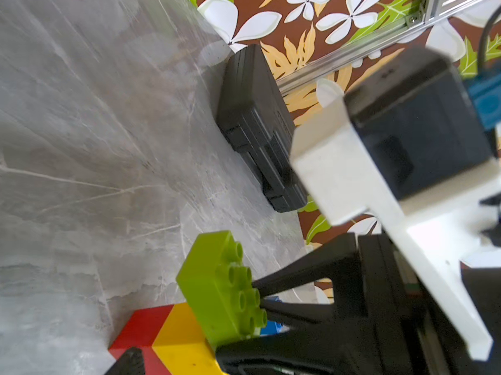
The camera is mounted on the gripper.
**Where's the lime brick at column 214, row 288 relative to you, gripper frame, all three ways in mm?**
Left: 11 mm, up: 3 mm, forward: 32 mm

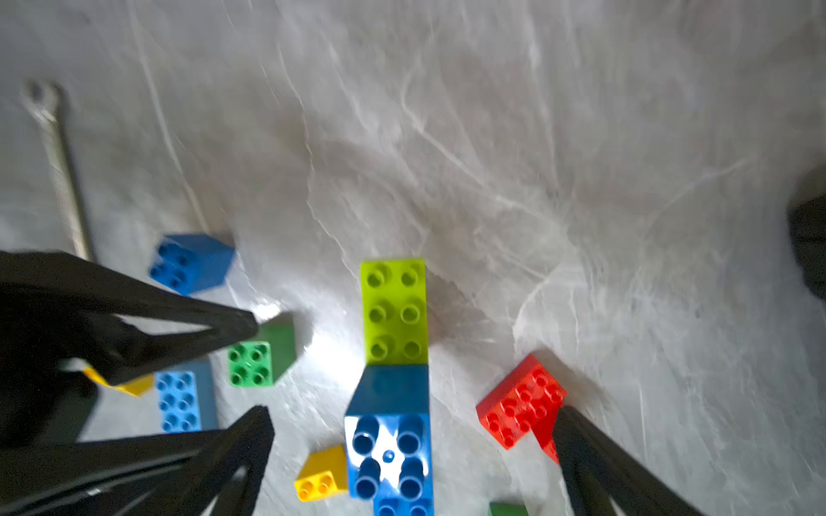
**Where's the top blue brick at column 388, row 450 relative to you, gripper frame, all three ways in mm?**
Left: 9 mm, down: 19 mm, forward: 3 mm

